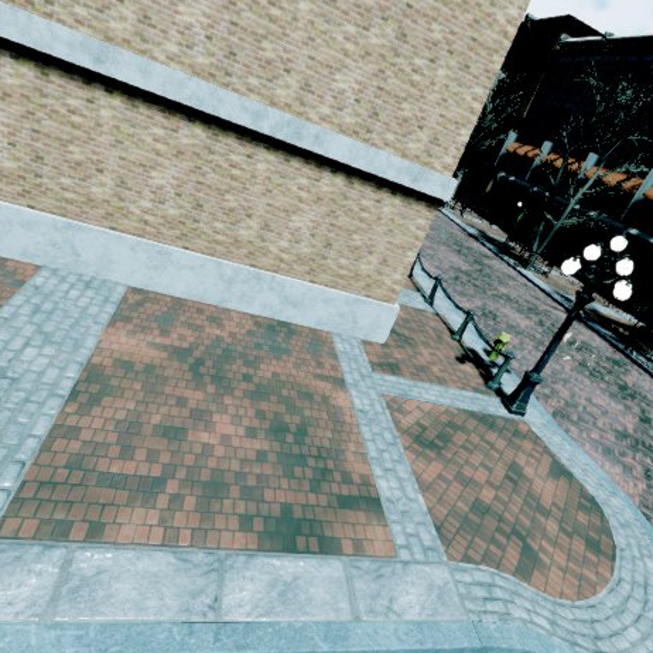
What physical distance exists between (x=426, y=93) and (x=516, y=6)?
181 centimetres

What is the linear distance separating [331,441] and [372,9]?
20.6 ft

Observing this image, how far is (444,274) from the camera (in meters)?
16.8

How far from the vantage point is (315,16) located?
664cm

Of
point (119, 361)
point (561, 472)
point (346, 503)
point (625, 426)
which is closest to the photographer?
point (346, 503)

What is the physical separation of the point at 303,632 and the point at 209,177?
6456 mm

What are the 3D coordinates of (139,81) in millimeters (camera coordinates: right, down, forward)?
(-2627, -3483, 6686)

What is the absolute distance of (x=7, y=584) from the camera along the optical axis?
357cm

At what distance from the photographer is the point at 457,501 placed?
19.5 feet

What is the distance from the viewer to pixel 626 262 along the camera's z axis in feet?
22.8

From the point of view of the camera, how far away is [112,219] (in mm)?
7664

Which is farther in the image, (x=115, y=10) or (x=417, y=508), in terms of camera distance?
(x=115, y=10)

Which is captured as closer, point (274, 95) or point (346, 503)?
point (346, 503)

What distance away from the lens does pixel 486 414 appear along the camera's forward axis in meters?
8.29

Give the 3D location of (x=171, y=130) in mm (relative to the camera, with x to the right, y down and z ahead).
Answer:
(-2326, -2985, 7136)

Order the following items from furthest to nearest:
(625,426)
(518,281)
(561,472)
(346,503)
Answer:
(518,281)
(625,426)
(561,472)
(346,503)

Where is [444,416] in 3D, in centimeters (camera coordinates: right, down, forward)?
(209, 157, 773)

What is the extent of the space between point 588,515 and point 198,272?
760cm

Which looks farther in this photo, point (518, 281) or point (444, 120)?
point (518, 281)

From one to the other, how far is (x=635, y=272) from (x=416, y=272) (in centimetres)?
1570

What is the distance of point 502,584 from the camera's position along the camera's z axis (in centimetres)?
497

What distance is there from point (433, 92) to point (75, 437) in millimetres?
7060

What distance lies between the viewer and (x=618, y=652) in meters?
4.76
